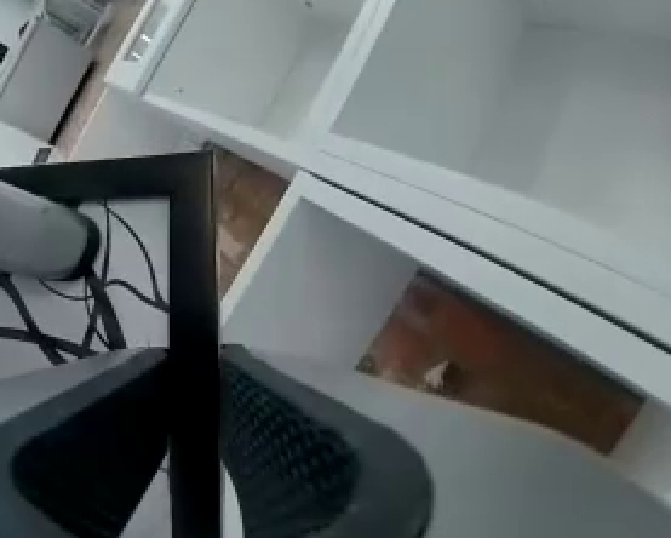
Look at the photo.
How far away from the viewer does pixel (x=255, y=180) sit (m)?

Depth: 0.747m.

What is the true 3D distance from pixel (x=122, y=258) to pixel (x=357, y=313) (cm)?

That's roughly 29.1cm.

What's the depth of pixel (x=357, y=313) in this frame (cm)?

38.5cm.

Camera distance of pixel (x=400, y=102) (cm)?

Roughly 28.6cm from the viewpoint.

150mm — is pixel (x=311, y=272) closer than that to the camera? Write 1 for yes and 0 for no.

0

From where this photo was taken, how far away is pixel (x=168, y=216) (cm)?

That's 11.7cm.

